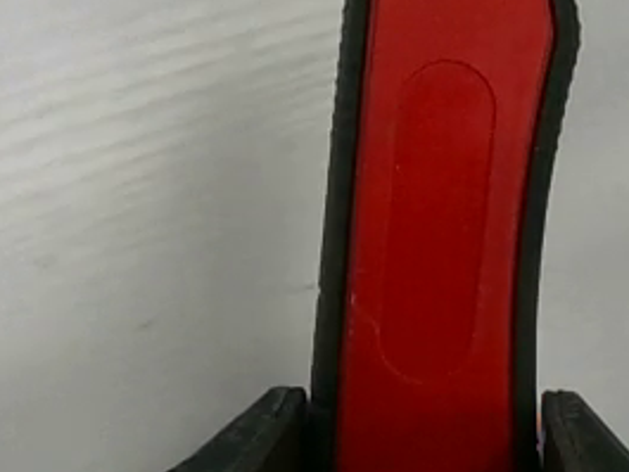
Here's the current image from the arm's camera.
Is the surface at (236, 200) in front of the surface at (371, 428), as seen from the camera?
A) No
B) Yes
-> A
I need to know: is the surface at (219, 148) over 30 centimeters from the camera?
A) No
B) Yes
-> A
nearer the camera? the surface at (494, 190) or the surface at (604, 228)
A) the surface at (604, 228)
B) the surface at (494, 190)
-> B
